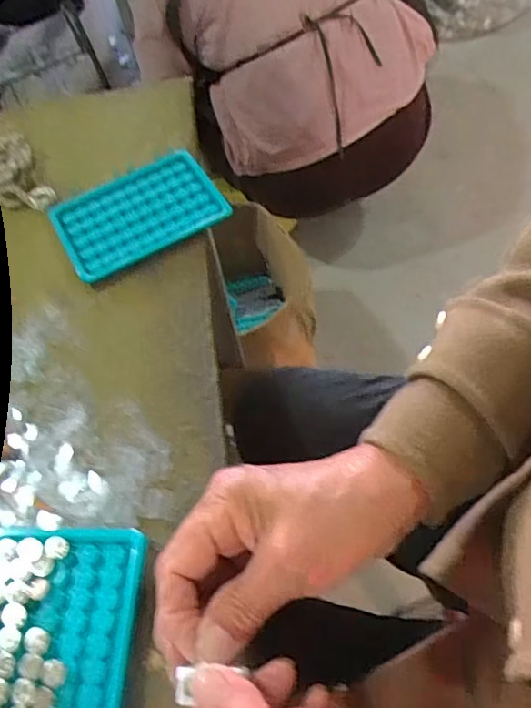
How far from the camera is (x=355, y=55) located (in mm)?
962

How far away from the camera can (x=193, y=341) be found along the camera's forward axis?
394 millimetres

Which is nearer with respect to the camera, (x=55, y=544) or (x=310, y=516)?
(x=310, y=516)

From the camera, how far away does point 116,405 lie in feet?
1.23

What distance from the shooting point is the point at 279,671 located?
23.5 cm

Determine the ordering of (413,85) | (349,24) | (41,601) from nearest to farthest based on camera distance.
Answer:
(41,601) < (349,24) < (413,85)

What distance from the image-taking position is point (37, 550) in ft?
1.04

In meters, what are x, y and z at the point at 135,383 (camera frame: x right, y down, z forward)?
(-0.088, 0.020, 0.383)

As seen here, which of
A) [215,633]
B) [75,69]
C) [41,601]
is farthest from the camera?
[75,69]

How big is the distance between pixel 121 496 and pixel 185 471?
0.04 metres

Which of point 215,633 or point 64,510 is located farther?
point 64,510

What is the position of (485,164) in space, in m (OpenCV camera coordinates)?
(0.561, -0.482, 1.443)

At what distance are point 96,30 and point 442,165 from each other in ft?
3.78

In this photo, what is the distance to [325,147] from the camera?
40.77 inches

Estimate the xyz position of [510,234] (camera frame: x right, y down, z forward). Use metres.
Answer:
(0.586, -0.286, 1.356)

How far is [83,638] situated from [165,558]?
0.09 m

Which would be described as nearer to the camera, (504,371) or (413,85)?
(504,371)

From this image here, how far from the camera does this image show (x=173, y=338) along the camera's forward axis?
398 millimetres

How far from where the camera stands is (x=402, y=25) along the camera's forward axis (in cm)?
103.1

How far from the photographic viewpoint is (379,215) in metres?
1.37

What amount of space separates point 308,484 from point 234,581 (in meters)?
0.05

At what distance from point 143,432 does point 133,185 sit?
0.23 metres

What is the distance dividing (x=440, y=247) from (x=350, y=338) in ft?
1.01
